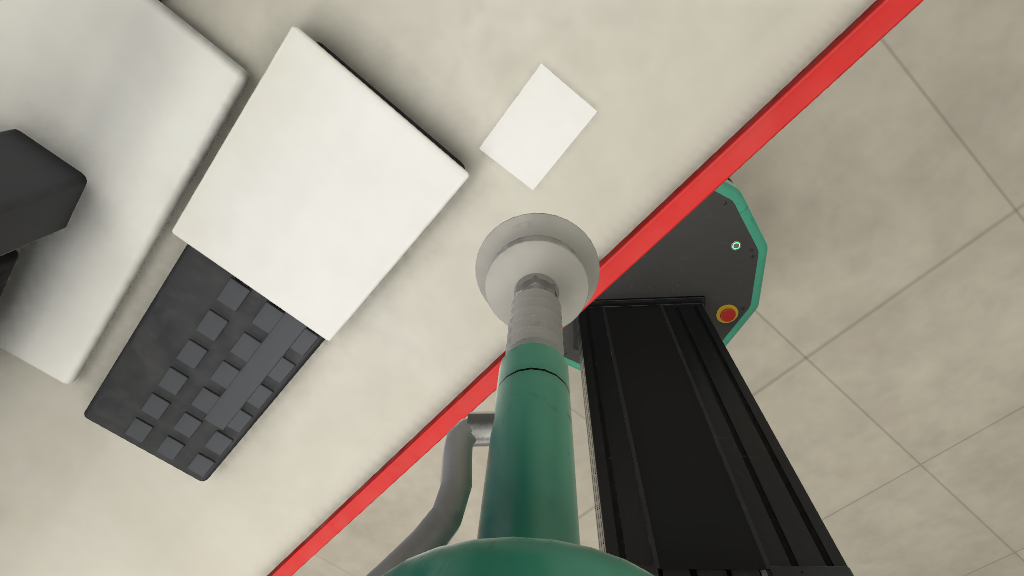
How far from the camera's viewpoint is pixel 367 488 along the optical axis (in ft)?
2.415

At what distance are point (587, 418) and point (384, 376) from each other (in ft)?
1.386

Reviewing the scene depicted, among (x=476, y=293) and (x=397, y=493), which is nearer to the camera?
(x=476, y=293)

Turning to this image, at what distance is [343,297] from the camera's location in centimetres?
57.3

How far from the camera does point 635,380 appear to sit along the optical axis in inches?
36.68

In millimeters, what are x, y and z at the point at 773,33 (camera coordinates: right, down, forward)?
(233, -227, 468)

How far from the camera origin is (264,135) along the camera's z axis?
49.9cm

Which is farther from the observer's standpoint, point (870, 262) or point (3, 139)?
point (870, 262)

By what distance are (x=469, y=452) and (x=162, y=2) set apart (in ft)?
1.870

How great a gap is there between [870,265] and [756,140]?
1137mm

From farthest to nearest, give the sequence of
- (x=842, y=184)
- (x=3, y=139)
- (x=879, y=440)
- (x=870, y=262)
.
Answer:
(x=879, y=440) > (x=870, y=262) > (x=842, y=184) > (x=3, y=139)

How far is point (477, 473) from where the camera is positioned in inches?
70.71

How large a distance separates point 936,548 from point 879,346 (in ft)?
3.100

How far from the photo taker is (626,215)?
1.812 ft

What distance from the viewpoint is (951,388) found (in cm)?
153.9

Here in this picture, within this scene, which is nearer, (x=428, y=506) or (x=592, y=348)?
(x=592, y=348)

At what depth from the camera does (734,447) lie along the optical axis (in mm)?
775

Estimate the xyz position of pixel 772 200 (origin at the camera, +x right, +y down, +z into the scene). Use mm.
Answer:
(652, -219, 1314)

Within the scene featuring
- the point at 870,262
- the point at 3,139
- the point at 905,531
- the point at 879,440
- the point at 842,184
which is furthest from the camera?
the point at 905,531

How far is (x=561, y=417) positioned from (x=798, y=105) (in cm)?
48.7

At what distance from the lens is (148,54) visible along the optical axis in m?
0.487

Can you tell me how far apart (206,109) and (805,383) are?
1.635 m

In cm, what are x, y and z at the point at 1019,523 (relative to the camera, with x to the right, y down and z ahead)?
(171.1, 79.4, 177.0)
